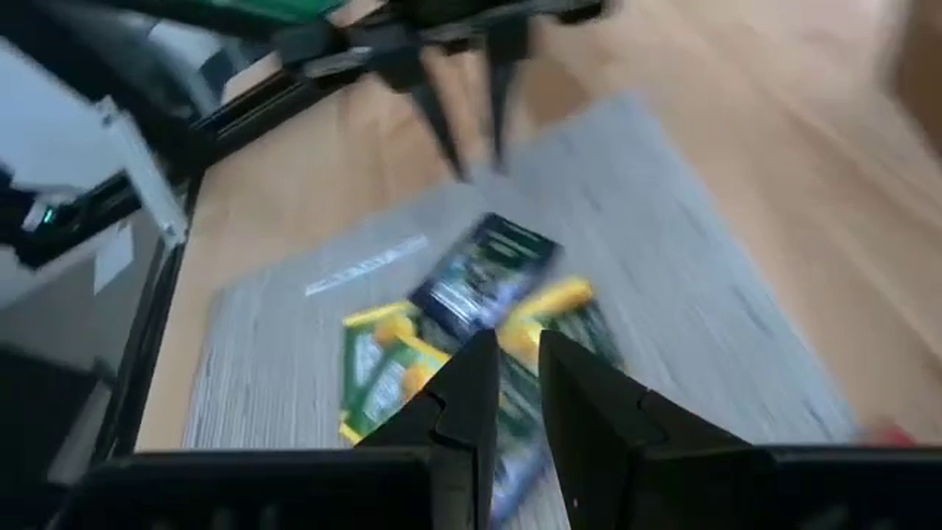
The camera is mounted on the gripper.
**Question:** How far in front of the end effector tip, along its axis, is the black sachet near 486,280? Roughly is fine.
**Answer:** roughly 16 centimetres

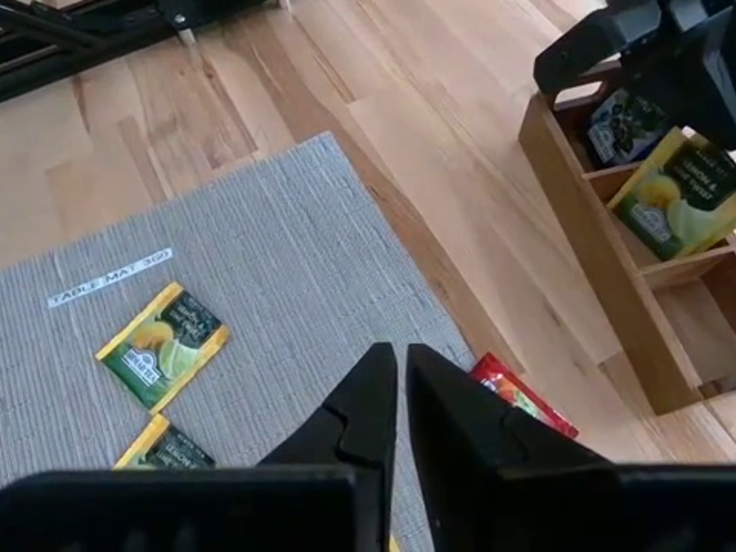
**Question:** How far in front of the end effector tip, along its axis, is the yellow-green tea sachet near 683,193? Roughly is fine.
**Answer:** roughly 23 centimetres

